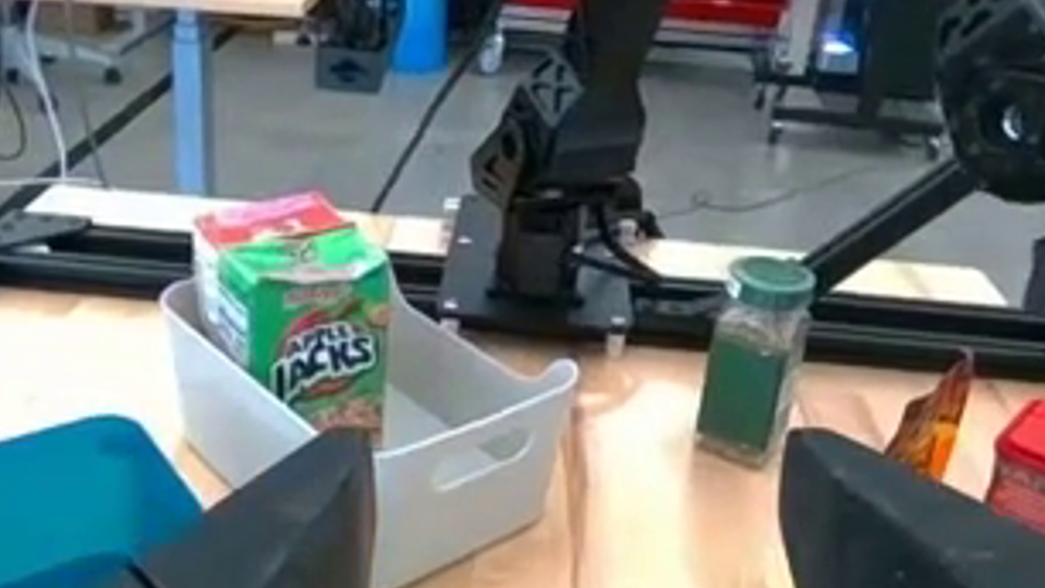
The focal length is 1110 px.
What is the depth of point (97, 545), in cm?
48.0
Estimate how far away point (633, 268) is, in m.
0.753
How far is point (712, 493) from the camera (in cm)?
58.4
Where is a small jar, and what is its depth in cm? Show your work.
Pixel: (759, 340)
Endpoints: (736, 458), (775, 257)
Apparent size = sqrt((775 - 736)^2 + (458 - 257)^2) = 205 px
Physical size ≈ 11.3 cm
Distance from the camera = focal length * physical size / apparent size = 1110 * 11.3 / 205 = 61.2 cm
